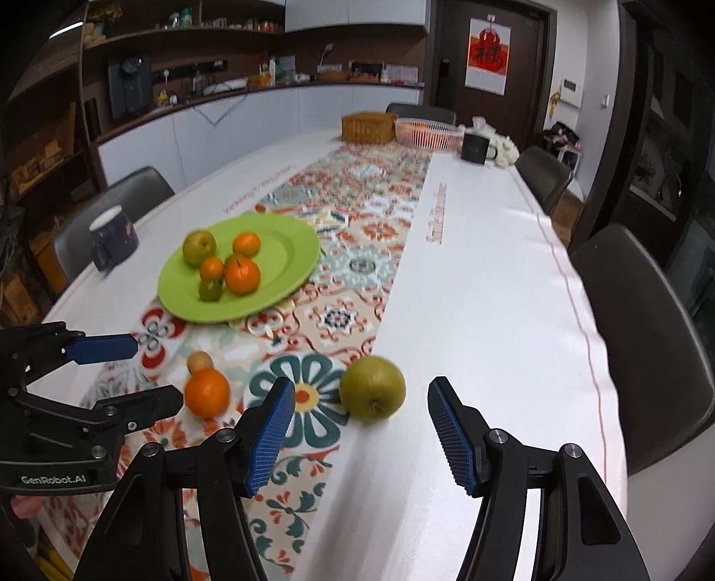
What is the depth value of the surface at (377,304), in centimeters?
29.2 centimeters
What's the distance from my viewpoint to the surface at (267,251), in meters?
0.346 meters
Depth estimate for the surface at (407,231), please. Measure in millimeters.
401 millimeters
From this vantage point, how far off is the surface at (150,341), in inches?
9.6 inches
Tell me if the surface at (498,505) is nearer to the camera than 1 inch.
No
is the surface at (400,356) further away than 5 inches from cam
Yes
